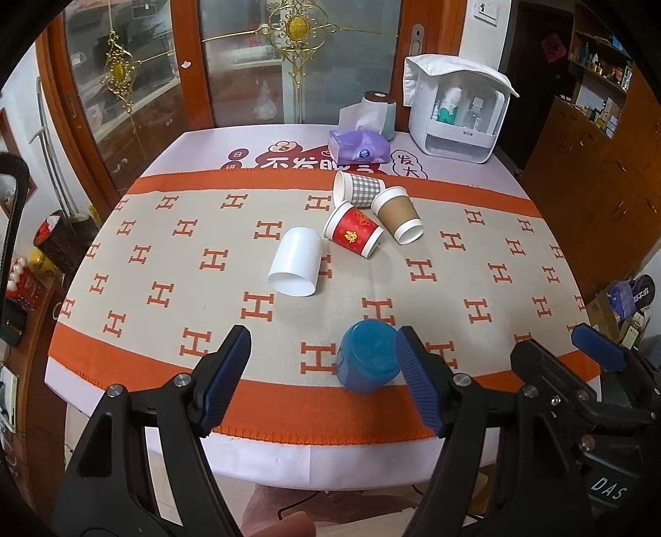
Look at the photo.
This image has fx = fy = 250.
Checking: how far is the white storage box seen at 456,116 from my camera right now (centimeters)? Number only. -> 58.4
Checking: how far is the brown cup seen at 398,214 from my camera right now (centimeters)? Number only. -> 42.8
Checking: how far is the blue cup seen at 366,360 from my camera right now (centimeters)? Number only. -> 23.1
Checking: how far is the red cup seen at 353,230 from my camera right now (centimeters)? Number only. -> 39.9
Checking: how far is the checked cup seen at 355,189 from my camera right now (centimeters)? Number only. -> 45.9
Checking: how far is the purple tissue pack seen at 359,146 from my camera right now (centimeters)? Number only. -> 58.5
